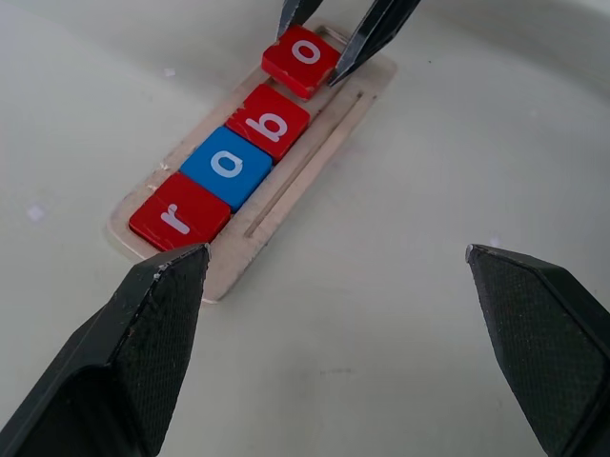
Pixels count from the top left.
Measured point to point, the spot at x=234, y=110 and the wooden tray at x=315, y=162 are 0.05 m apart.
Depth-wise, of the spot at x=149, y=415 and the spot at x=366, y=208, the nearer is the spot at x=149, y=415.
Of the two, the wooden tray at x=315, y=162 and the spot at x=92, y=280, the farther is the wooden tray at x=315, y=162.
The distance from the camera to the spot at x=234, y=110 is 0.18 m.
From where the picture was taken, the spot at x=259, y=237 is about 0.17 m away.
